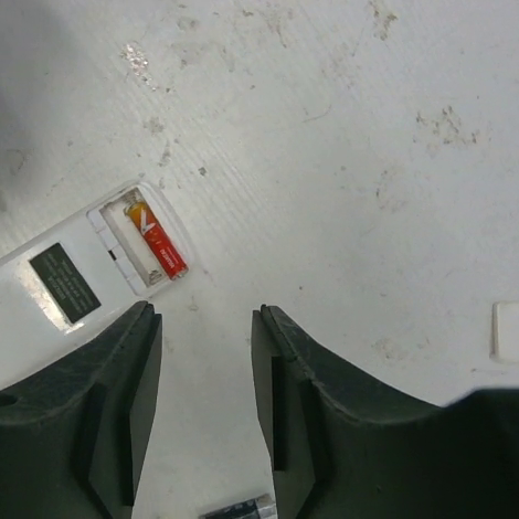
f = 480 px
<question>In this wrist-cam shot, is the red-orange battery right of the fingers? Yes or no?</question>
<answer>no</answer>
<question>Along the gripper's pointing direction, how far is the fingertip plane from the red-orange battery in inches? Roughly is fine.</question>
<answer>3 inches</answer>
